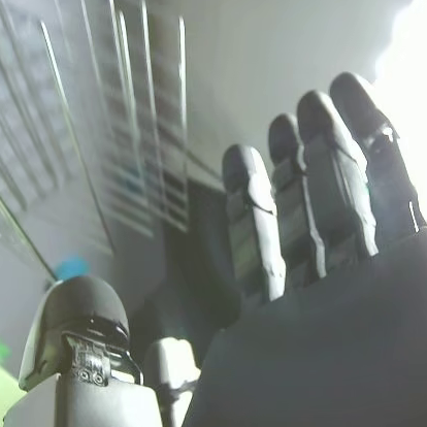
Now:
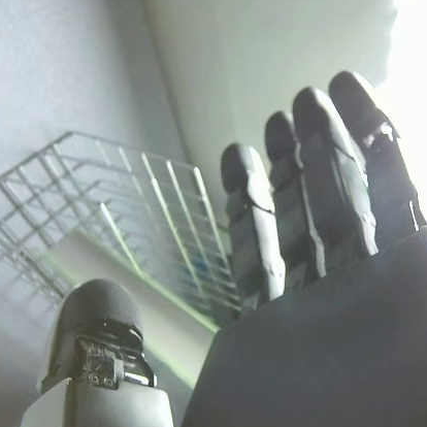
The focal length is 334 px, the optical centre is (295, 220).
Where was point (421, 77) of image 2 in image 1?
out of view
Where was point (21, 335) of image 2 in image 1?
out of view
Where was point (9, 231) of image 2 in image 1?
out of view
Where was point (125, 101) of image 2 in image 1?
out of view
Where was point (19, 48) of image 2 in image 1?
out of view
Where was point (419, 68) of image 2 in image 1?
out of view
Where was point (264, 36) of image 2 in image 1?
out of view
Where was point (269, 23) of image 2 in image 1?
out of view
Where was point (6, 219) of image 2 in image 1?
out of view
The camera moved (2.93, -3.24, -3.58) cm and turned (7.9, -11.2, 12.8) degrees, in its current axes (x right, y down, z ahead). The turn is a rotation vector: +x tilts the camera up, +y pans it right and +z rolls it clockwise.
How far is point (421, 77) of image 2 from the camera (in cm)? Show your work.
In image 1: out of view, so can't triangulate
Depth by eye ≈ 35.4 cm
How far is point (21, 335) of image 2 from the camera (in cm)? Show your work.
In image 1: out of view, so can't triangulate
Depth by eye ≈ 32.0 cm
